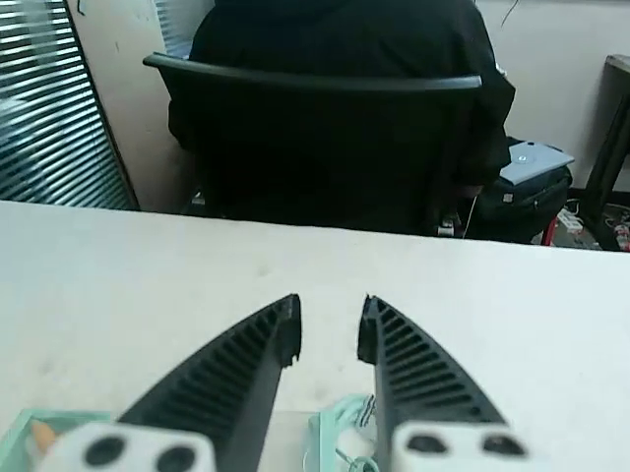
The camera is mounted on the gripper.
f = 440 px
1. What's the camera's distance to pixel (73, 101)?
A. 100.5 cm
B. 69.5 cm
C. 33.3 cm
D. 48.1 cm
A. 100.5 cm
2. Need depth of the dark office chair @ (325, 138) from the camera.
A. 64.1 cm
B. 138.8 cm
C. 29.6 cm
A. 64.1 cm
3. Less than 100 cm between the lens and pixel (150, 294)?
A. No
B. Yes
B. Yes
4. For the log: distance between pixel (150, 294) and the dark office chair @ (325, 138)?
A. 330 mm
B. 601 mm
A. 330 mm
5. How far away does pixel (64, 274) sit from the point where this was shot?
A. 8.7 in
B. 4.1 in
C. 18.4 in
C. 18.4 in
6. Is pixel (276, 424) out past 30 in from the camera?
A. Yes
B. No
B. No
